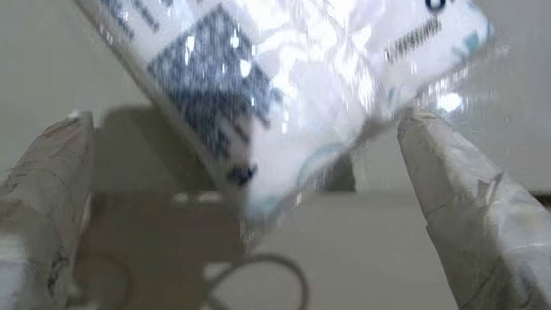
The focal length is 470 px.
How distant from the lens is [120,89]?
178 millimetres

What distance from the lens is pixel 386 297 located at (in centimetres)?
40.8

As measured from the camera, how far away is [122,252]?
0.381 m

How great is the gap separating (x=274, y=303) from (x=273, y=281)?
0.019 m

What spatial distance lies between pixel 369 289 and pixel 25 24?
334 mm

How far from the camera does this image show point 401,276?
40.9 centimetres

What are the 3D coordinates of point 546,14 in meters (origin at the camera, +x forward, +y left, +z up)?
(0.199, -0.105, 0.055)

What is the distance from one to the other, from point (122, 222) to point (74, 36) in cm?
23.4

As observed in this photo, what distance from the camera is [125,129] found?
0.179 meters

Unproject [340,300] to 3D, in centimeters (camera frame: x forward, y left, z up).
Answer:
(40.4, -5.3, -12.1)

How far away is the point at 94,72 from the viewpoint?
176 millimetres

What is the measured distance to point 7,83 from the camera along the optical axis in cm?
17.1

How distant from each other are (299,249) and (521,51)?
245 mm

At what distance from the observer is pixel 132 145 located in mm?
180

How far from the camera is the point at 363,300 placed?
0.406 m

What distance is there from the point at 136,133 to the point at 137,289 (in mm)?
245

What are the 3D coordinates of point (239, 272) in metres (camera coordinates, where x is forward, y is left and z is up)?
(0.394, 0.031, -0.098)
